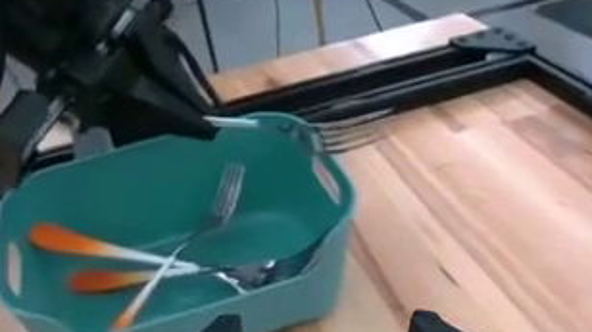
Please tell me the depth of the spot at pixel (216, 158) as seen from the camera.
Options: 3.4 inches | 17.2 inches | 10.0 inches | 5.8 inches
17.2 inches
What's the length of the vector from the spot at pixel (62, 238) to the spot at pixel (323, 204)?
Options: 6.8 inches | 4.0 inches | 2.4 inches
6.8 inches
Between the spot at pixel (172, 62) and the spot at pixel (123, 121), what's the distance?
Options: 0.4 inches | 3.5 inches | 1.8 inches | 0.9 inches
1.8 inches
